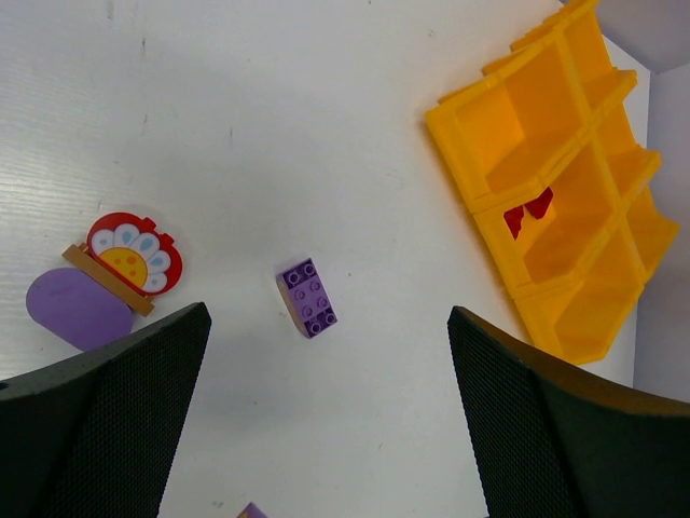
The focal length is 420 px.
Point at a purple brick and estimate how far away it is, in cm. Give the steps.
Pixel: (309, 299)
Edge pixels: (292, 266), (321, 331)
Size in the image = sqrt((321 - 292)^2 + (331 - 266)^2) = 71 px
Actual size ≈ 6.1 cm
Distance from the camera = focal length * actual size / size in the image = 420 * 6.1 / 71 = 36.1 cm
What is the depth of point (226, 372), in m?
0.343
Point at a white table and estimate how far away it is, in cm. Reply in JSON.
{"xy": [325, 130], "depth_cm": 38.8}
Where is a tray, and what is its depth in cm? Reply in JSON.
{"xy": [453, 151], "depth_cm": 43.2}
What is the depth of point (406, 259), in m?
0.442
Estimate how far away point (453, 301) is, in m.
0.479
